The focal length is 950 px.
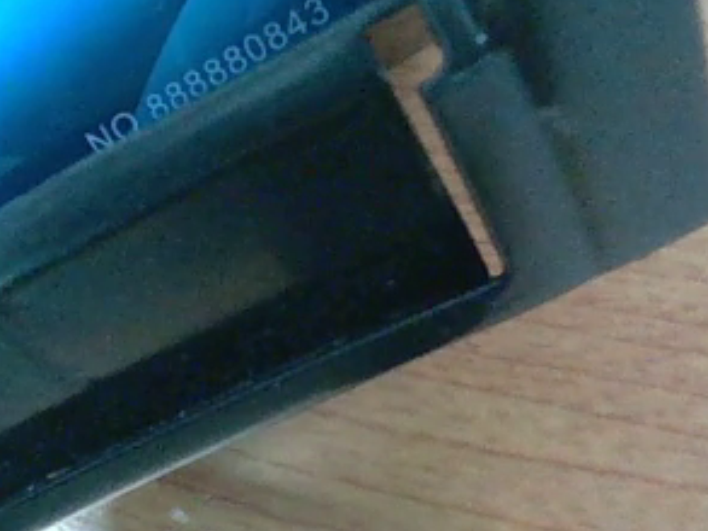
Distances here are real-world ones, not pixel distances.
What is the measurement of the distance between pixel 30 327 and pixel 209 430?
16mm

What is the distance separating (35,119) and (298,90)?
0.102ft

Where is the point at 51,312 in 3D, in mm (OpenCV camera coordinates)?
(-20, 3, 60)

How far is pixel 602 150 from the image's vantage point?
0.196 feet

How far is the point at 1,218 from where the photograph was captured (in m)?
0.060

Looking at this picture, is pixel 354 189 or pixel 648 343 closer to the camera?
pixel 354 189

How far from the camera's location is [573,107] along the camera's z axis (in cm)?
5.7

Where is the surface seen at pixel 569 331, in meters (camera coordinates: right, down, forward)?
(0.021, 0.007, 0.097)

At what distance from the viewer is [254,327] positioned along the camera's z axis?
0.210ft

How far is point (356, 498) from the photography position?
0.101 meters

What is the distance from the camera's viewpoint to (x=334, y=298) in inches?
2.51

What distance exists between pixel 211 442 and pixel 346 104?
0.028m

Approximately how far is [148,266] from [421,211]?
0.058 feet

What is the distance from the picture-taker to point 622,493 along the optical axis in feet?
0.318

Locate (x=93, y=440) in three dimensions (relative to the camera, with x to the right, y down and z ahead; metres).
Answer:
(-0.019, 0.013, 0.068)

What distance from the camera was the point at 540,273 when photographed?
0.065 m

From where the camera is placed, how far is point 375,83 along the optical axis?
0.180ft

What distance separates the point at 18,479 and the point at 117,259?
0.023 meters

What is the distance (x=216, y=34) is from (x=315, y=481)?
5.0 cm

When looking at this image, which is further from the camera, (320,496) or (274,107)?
(320,496)
